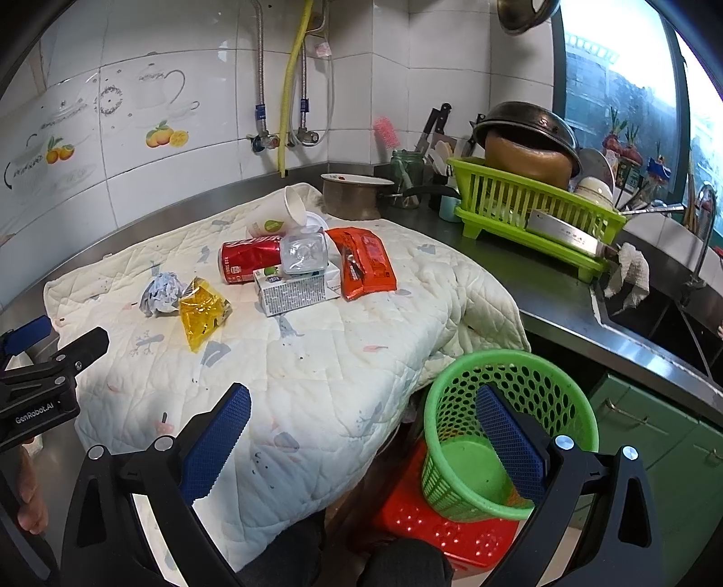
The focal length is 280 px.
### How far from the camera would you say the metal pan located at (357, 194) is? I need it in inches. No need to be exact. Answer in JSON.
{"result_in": 24}

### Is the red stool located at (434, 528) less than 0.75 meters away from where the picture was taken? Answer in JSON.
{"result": true}

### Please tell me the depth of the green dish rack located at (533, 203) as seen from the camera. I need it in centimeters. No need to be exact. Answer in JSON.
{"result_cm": 46}

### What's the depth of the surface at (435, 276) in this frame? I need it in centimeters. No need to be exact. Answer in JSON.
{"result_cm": 42}

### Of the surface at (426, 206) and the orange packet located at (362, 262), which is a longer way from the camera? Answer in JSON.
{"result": "surface at (426, 206)"}

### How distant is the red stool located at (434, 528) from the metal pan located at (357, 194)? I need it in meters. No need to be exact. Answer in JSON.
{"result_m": 0.71}

